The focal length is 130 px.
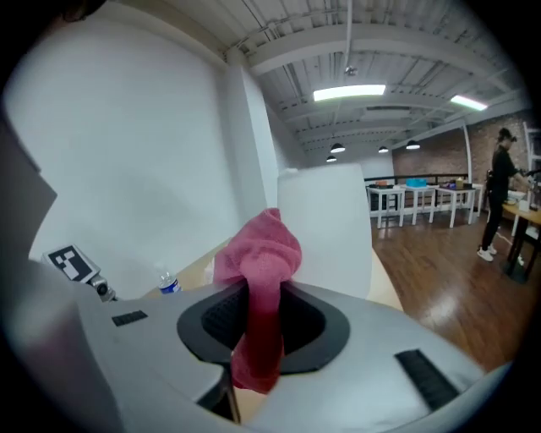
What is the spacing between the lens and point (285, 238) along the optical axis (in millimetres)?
102

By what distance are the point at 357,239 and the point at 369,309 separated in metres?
0.088

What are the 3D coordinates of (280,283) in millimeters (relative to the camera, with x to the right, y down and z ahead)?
(10, 52, 88)

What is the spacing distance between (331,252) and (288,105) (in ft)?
12.215

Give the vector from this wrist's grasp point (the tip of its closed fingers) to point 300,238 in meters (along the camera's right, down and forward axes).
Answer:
(0.043, -0.027, 0.029)

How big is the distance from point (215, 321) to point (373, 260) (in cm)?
64.4

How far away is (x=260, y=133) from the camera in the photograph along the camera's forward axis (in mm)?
1231

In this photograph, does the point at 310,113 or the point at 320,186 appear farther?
the point at 310,113

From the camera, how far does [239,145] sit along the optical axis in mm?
1173

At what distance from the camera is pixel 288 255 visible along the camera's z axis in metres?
0.098

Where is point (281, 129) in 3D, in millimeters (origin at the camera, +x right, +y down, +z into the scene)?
(393, -2288, 3041)

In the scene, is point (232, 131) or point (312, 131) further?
point (312, 131)

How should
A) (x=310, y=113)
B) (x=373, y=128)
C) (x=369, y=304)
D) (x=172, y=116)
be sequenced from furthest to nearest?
(x=373, y=128), (x=310, y=113), (x=172, y=116), (x=369, y=304)

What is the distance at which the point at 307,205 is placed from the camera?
0.127 m

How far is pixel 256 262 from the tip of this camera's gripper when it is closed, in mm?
21

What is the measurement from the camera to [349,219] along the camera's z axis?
11.9cm

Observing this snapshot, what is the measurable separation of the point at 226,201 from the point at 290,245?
107.2cm

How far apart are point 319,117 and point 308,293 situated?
474.3cm

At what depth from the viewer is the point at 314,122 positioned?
11.648 feet

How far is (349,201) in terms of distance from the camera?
118 millimetres

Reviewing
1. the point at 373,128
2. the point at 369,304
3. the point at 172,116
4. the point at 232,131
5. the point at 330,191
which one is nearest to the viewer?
the point at 369,304

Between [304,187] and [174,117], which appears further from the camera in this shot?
[174,117]

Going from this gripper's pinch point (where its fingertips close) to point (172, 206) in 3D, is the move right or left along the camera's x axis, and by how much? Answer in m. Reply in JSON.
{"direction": "left", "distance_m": 0.552}

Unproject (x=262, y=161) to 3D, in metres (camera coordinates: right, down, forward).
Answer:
(-0.049, -0.539, 1.220)

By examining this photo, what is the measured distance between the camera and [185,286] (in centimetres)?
50.6

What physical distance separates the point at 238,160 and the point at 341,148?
4072mm

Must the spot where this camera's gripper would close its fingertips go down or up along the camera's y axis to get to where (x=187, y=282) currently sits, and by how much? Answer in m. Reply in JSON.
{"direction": "down", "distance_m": 0.289}
